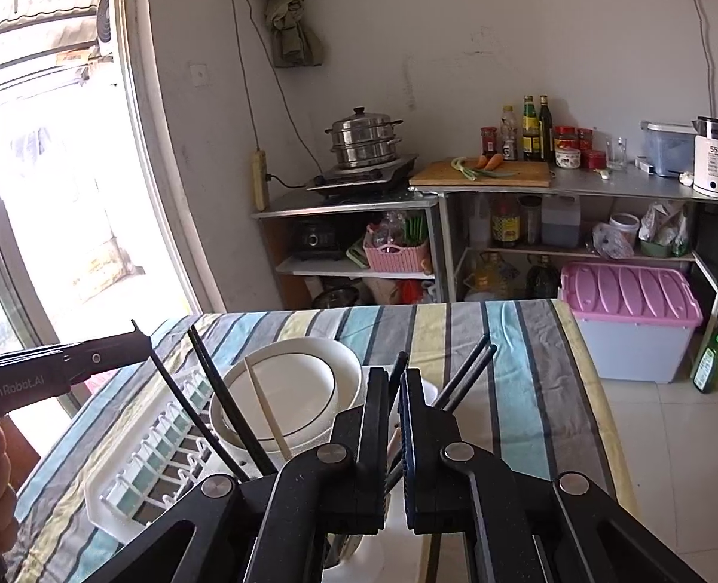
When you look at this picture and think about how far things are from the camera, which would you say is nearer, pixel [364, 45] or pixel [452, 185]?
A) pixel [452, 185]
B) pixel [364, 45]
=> A
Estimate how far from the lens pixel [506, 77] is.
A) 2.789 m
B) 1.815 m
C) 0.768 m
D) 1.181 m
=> D
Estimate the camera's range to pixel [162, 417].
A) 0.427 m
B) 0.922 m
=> A
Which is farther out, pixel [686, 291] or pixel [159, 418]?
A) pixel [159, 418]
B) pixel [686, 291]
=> B
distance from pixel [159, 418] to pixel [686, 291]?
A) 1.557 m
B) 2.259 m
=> A
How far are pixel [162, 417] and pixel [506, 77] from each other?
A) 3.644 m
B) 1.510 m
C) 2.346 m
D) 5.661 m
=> B
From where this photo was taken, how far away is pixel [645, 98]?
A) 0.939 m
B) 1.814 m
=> A
